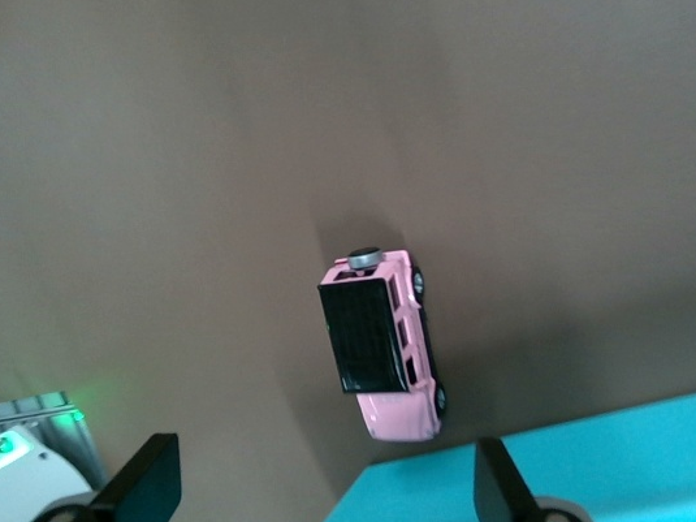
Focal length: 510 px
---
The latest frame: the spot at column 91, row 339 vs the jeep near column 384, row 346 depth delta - 6.1 in.
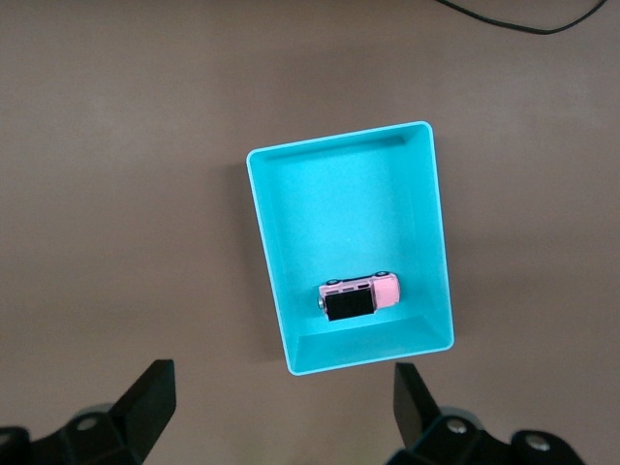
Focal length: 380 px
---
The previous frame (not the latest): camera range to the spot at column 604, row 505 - 8.1 in.
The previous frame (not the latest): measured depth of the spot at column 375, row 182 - 12.4 in.
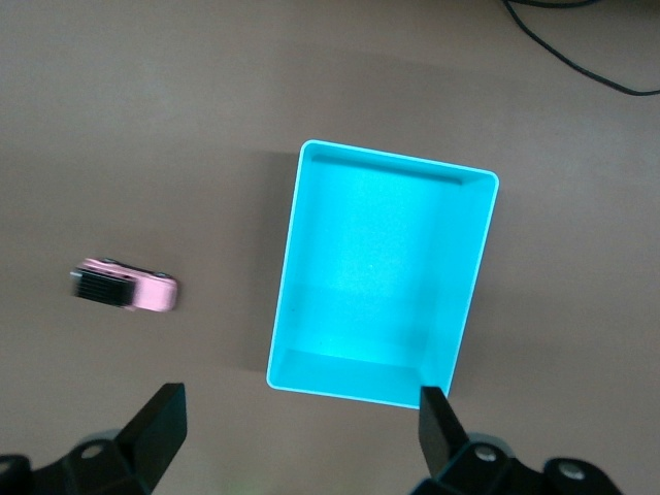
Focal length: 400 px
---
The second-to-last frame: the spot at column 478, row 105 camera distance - 22.3 in.
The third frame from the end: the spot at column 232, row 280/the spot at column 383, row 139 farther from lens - The spot at column 232, row 280.
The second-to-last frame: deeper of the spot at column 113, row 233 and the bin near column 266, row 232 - The spot at column 113, row 233.
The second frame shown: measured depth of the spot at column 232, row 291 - 24.0 in.
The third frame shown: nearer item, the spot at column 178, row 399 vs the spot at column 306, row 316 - The spot at column 178, row 399.
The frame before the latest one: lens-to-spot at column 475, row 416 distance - 25.9 in.
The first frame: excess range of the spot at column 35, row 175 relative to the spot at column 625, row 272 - 5.9 in.
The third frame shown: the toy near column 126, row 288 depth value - 21.6 in.
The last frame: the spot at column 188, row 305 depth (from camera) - 23.6 in.
